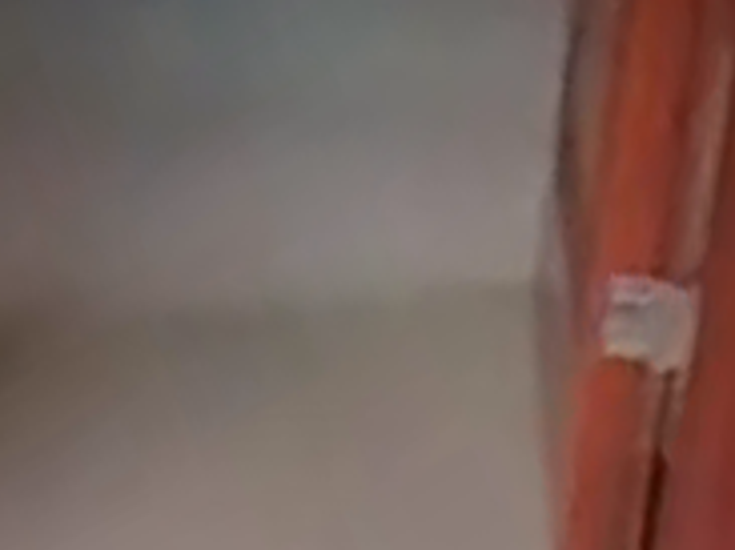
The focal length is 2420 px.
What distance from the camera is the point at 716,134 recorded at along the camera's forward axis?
167.1 centimetres

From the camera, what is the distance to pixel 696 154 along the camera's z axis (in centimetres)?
168.2

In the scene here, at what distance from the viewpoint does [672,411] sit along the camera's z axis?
69.27 inches

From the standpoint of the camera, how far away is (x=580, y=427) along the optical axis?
72.74 inches

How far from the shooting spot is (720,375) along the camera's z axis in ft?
5.40

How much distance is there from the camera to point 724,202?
163.1 centimetres

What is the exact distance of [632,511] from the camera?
5.929 feet

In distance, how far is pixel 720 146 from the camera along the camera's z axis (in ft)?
5.43
